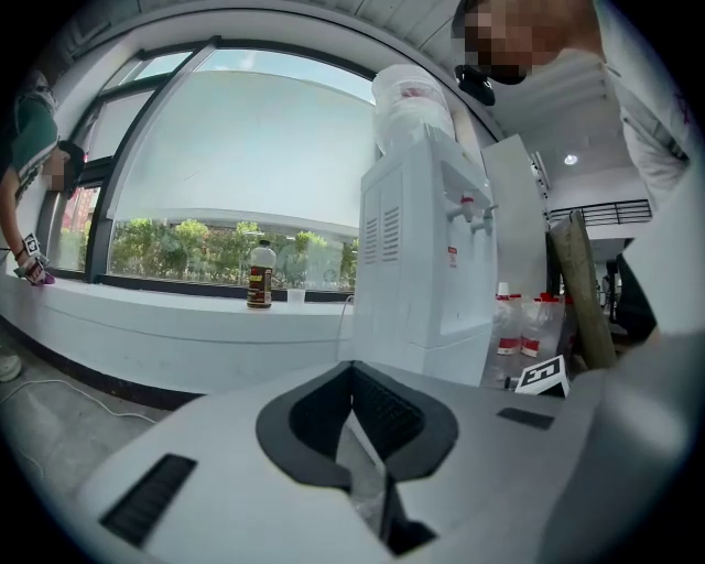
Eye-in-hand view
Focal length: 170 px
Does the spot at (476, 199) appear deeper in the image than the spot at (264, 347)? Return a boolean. false
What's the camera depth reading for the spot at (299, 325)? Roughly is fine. 52 cm
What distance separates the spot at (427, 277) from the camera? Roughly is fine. 26 cm
